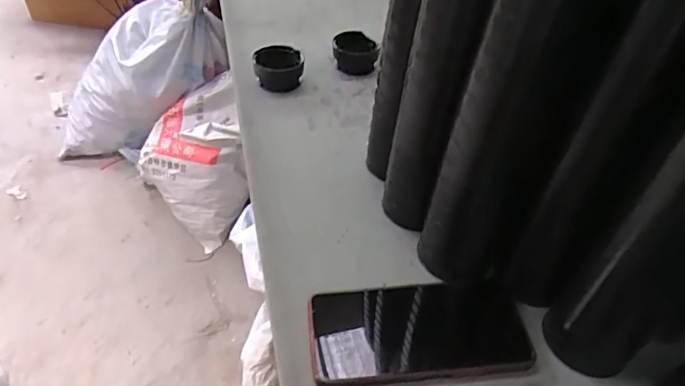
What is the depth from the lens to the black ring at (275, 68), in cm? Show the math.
Edge pixels: (253, 66), (304, 66)
True size across the line of sight ≈ 6.4 cm
Apparent size = 304 - 253 = 51 px
Focal length ≈ 500 px
Depth = focal length * true size / apparent size = 500 * 6.4 / 51 = 62.7 cm
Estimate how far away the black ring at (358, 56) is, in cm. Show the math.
Edge pixels: (333, 52), (379, 52)
True size across the line of sight ≈ 6.2 cm
Apparent size = 379 - 333 = 46 px
Depth = focal length * true size / apparent size = 500 * 6.2 / 46 = 67.4 cm
